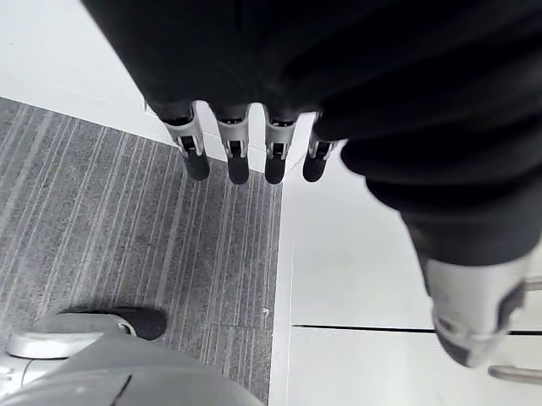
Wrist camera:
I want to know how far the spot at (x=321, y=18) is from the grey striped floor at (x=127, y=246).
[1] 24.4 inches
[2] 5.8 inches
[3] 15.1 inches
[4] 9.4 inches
1

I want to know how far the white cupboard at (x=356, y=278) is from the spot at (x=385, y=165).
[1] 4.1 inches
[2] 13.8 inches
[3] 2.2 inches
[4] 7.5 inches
2

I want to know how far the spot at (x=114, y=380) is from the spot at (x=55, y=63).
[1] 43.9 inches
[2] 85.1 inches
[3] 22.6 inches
3

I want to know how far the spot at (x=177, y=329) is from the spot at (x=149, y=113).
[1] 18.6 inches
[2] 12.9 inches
1

